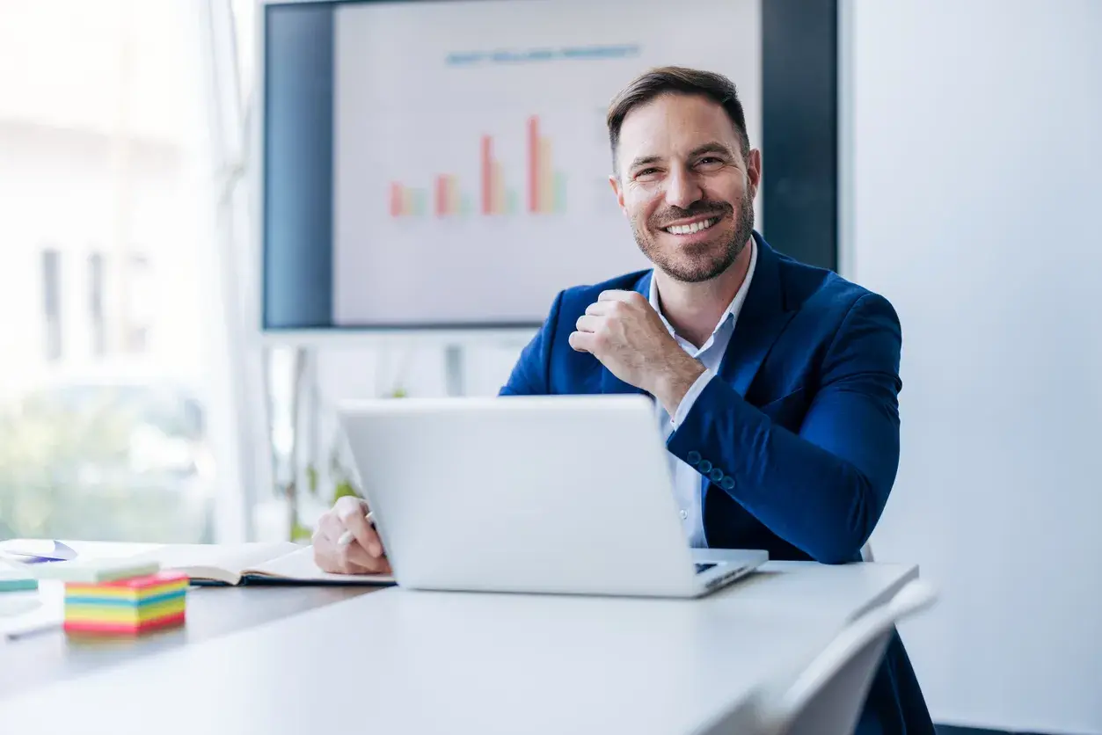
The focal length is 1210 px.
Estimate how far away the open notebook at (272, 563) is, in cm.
140.8
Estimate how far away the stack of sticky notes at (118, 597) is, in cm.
107.7
